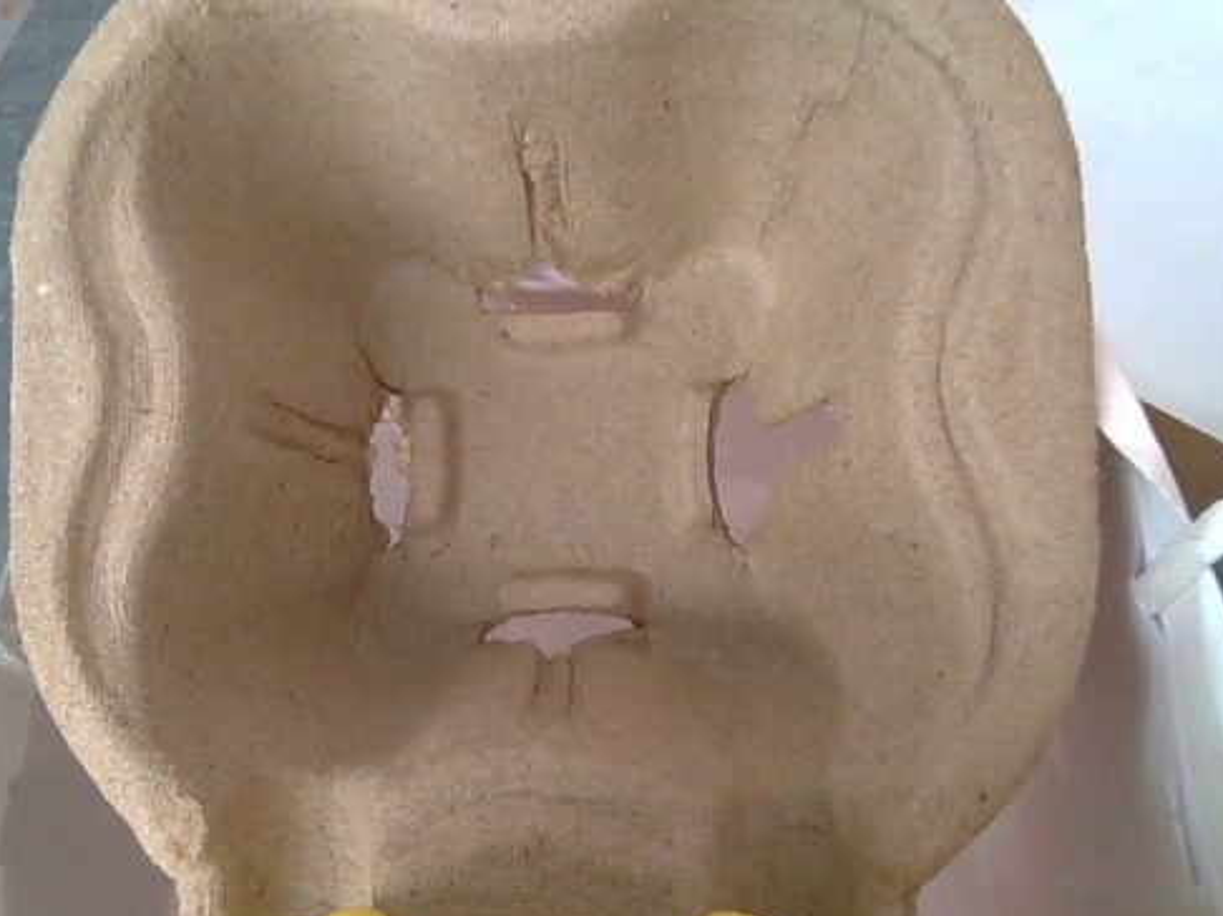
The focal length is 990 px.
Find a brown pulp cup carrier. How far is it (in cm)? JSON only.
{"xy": [806, 202], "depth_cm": 11.2}
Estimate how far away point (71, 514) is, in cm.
9.6
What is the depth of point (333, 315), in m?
0.127
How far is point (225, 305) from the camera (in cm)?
10.9
